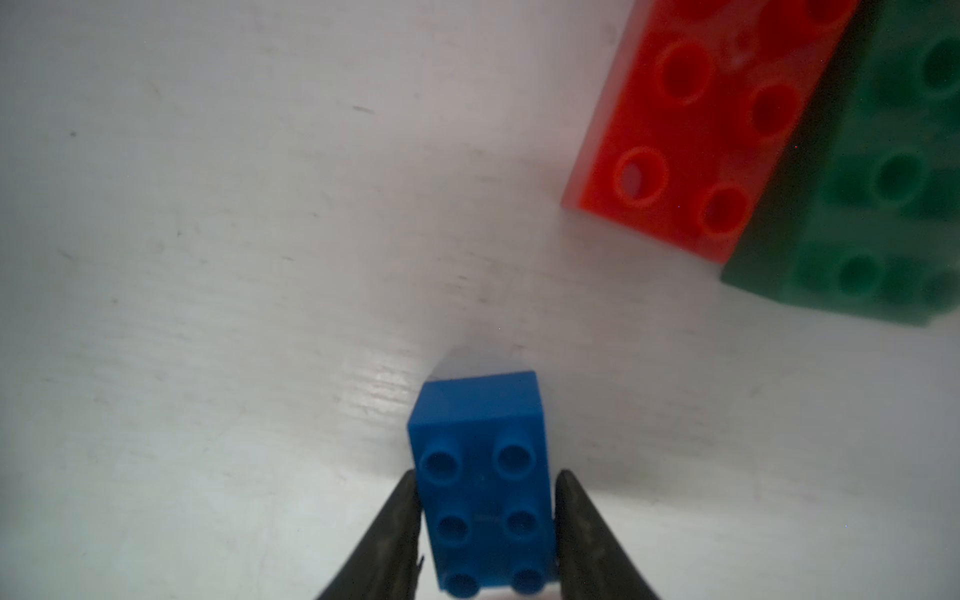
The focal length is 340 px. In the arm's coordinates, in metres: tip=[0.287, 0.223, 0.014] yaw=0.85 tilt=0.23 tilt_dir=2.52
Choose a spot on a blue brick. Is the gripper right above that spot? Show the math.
Blue brick: pixel (484, 489)
Where the gripper would land: (485, 489)
Gap right in the image ~ 0.000 m
Gap up in the image ~ 0.012 m
Image right, in the arm's axes = (cos(yaw), sin(yaw)) = (cos(0.85), sin(0.85)) = (0.660, 0.751)
Image up, in the arm's axes = (-sin(yaw), cos(yaw)) = (-0.751, 0.660)
Move = gap right * image right + gap up * image up = 0.000 * (0.660, 0.751) + 0.012 * (-0.751, 0.660) = (-0.009, 0.008) m
Target = tip + move = (0.287, 0.223) + (-0.009, 0.008) = (0.278, 0.231) m
Distance to move = sqrt((-0.009)**2 + 0.008**2) = 0.012 m
Lined up (within 0.02 m)? 0.012 < 0.02, so yes
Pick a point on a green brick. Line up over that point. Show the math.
Green brick: pixel (882, 181)
Where the gripper would land: (485, 489)
Gap right in the image ~ 0.074 m
Gap up in the image ~ 0.077 m
Image right, in the arm's axes = (cos(yaw), sin(yaw)) = (cos(0.85), sin(0.85)) = (0.660, 0.751)
Image up, in the arm's axes = (-sin(yaw), cos(yaw)) = (-0.751, 0.660)
Move = gap right * image right + gap up * image up = 0.074 * (0.660, 0.751) + 0.077 * (-0.751, 0.660) = (-0.009, 0.106) m
Target = tip + move = (0.287, 0.223) + (-0.009, 0.106) = (0.278, 0.329) m
Distance to move = sqrt((-0.009)**2 + 0.106**2) = 0.106 m
Lined up to begin with (within 0.02 m)? 0.106 >= 0.02, so no
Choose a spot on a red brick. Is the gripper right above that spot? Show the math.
Red brick: pixel (691, 129)
Where the gripper would land: (485, 489)
Gap right in the image ~ 0.037 m
Gap up in the image ~ 0.085 m
Image right, in the arm's axes = (cos(yaw), sin(yaw)) = (cos(0.85), sin(0.85)) = (0.660, 0.751)
Image up, in the arm's axes = (-sin(yaw), cos(yaw)) = (-0.751, 0.660)
Move = gap right * image right + gap up * image up = 0.037 * (0.660, 0.751) + 0.085 * (-0.751, 0.660) = (-0.039, 0.084) m
Target = tip + move = (0.287, 0.223) + (-0.039, 0.084) = (0.248, 0.307) m
Distance to move = sqrt((-0.039)**2 + 0.084**2) = 0.093 m
Lined up (within 0.02 m)? 0.093 >= 0.02, so no
